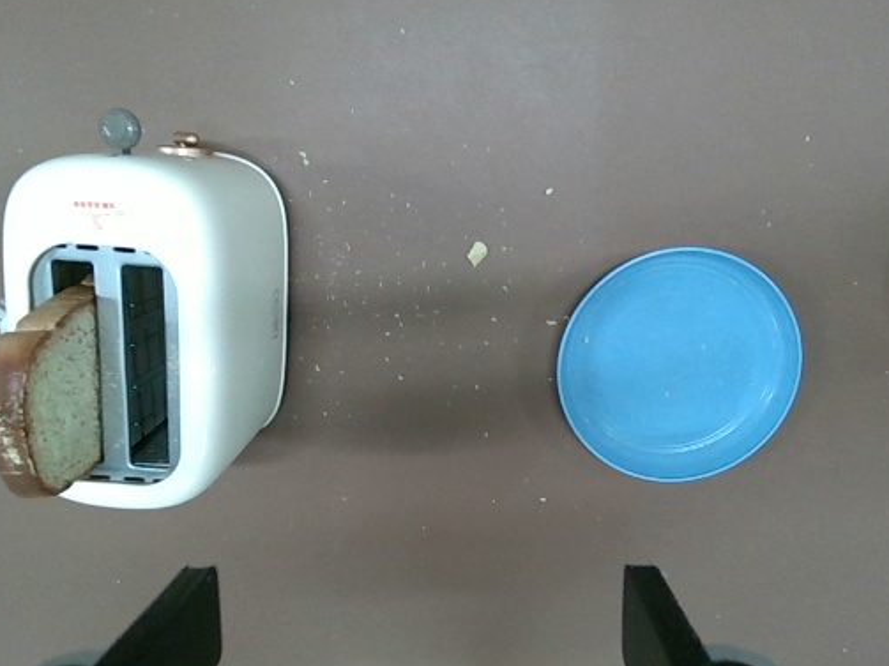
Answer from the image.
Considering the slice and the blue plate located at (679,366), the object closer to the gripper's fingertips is the slice.
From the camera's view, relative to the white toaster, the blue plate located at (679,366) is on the right.
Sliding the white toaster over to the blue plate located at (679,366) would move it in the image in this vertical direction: down.
